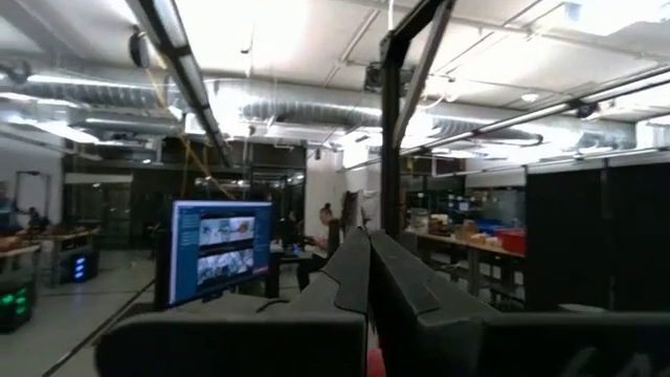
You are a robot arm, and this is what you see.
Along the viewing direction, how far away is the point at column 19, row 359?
306.0 cm.

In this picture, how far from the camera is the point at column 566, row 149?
That's 542.2 cm.

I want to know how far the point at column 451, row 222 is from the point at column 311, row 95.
I get 306.4 cm.

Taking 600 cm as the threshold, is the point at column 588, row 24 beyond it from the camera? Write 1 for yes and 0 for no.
0

